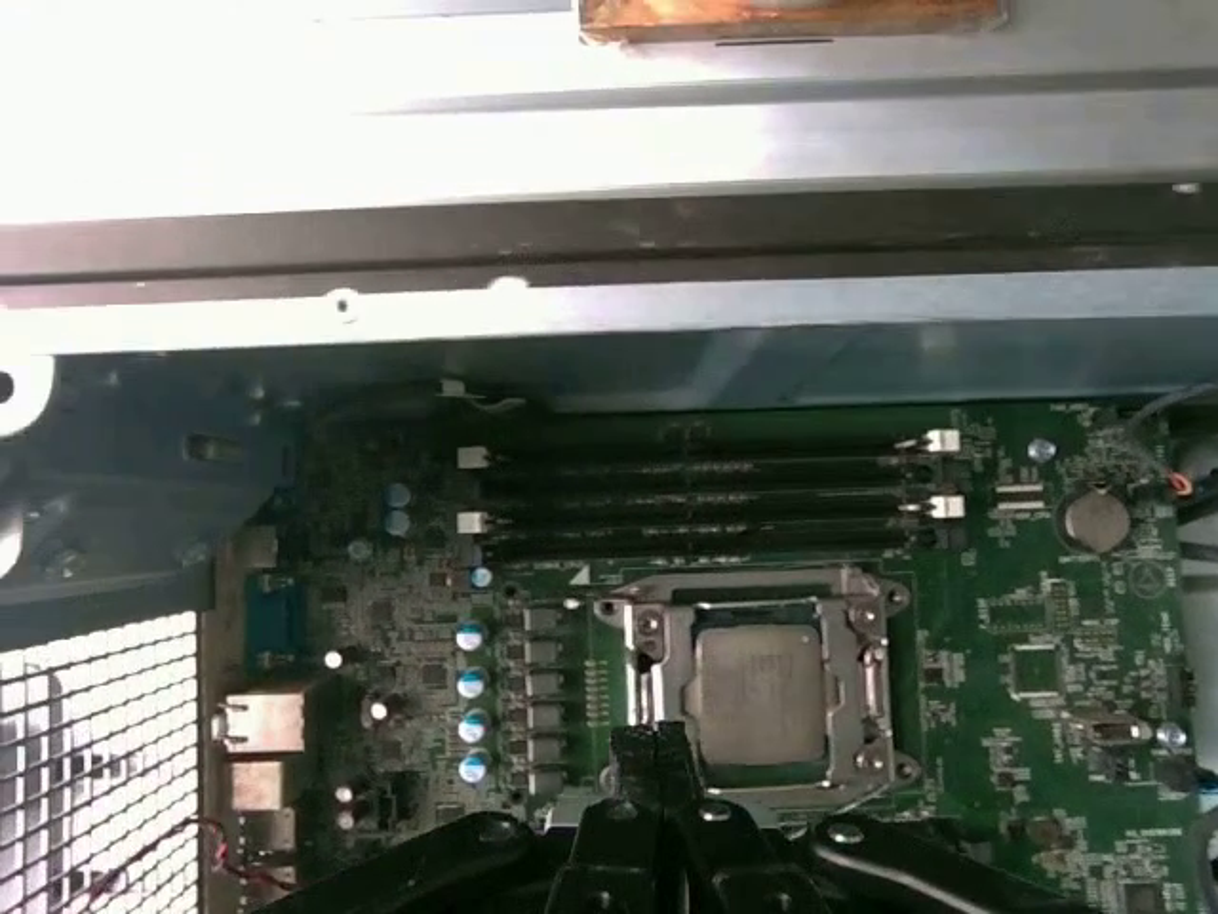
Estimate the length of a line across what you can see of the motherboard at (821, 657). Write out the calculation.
Real span: about 30.3 cm
Opposite edges: (250, 657), (1182, 657)
Span in the image = 1182 - 250 = 932 px
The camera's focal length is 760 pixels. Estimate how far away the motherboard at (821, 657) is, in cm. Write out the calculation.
Distance = focal length * real span / span in the image = 760 * 30.3 / 932 = 24.7 cm
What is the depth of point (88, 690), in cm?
16.8
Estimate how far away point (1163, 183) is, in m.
0.102
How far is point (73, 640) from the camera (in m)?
0.164
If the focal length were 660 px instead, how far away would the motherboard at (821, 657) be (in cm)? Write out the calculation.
Distance = focal length * real span / span in the image = 660 * 30.3 / 932 = 21.5 cm
